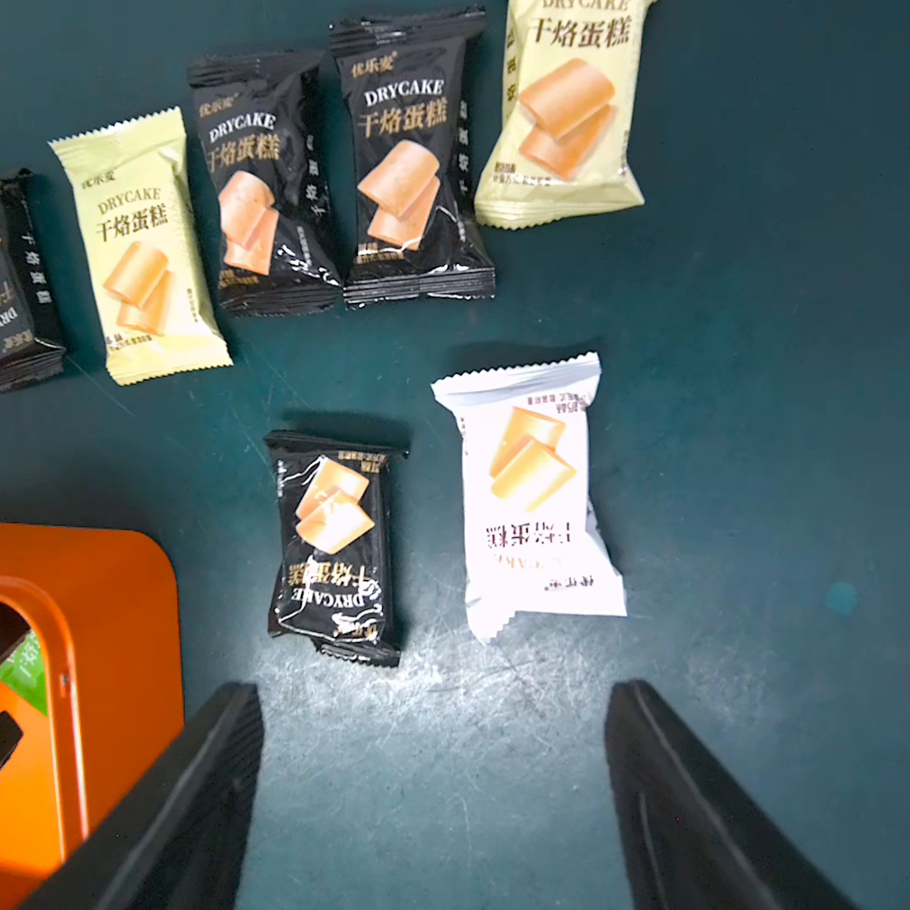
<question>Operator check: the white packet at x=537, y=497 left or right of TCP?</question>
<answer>For the white packet at x=537, y=497, it's right.</answer>
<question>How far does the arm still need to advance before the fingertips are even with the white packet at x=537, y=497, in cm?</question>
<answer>9.5 centimeters forward.</answer>
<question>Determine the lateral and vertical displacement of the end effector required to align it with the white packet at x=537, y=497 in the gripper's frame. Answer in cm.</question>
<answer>It's 4.3 centimeters right and 2.1 centimeters down in the gripper's frame.</answer>
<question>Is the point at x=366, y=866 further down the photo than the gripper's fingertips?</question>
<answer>Yes.</answer>
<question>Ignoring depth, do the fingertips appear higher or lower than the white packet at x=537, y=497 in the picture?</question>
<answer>The fingertips are lower in the picture.</answer>
